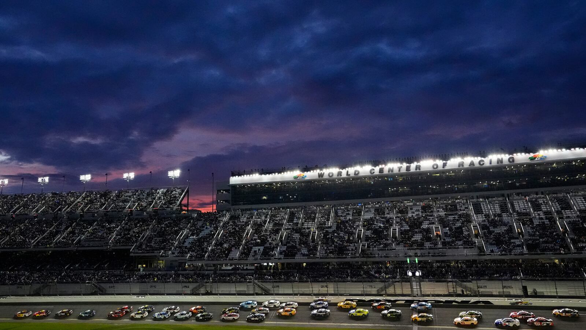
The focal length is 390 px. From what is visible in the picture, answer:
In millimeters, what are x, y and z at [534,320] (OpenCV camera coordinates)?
(27778, 17838, 44750)

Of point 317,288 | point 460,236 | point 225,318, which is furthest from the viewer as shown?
point 460,236

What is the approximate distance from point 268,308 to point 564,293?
4187 centimetres

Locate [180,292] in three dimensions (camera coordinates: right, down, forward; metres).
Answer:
(-20.45, 22.97, 70.44)

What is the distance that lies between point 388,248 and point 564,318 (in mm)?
33590

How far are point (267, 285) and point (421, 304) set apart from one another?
27.0 meters

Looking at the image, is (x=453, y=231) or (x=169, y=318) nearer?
(x=169, y=318)

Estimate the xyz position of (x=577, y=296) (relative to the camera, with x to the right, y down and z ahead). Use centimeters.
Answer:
(3940, 1819, 5391)

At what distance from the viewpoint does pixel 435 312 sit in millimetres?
50719

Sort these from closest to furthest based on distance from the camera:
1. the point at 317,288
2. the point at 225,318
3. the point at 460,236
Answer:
the point at 225,318
the point at 317,288
the point at 460,236

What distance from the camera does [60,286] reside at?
246 ft

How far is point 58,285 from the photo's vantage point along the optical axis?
75.3 m

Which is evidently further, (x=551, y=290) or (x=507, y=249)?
(x=507, y=249)

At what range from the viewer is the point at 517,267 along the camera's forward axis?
67.7m

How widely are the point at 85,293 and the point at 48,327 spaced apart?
20229 millimetres

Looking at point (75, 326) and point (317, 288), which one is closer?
point (75, 326)

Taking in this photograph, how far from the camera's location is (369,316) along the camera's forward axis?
169ft

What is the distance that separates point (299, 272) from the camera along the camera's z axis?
73.7 meters

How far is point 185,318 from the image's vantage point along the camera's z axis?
55.4 meters

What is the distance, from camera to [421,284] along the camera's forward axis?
61594mm

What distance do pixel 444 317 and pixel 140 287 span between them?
5293 centimetres

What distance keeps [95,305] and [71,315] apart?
14.1 ft

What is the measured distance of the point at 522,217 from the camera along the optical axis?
79.5m
